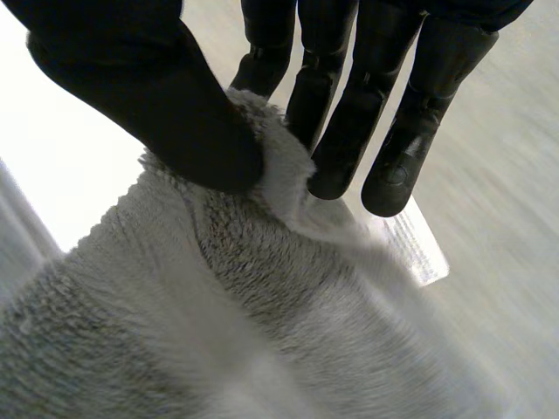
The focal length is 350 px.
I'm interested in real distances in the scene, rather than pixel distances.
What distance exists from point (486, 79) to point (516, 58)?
42 mm

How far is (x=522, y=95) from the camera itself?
462 millimetres

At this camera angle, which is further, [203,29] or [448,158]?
[203,29]

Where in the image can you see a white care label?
[417,247]

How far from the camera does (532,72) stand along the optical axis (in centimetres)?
45.7

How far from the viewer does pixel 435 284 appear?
0.517 meters

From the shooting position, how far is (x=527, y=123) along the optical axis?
46.1cm

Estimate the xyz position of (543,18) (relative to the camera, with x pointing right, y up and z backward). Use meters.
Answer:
(0.351, 0.247, -0.449)

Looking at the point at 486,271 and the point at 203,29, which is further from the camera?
the point at 203,29

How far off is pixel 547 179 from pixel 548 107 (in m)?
0.095

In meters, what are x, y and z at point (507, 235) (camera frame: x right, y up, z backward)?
(0.322, -0.040, -0.477)

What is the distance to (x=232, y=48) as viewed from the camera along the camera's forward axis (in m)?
0.648

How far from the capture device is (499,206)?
47.9 centimetres

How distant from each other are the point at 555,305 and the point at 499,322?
7.2cm

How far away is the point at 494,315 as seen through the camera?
48.7 centimetres

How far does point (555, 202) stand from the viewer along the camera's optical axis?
452mm

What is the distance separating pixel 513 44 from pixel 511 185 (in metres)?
0.191
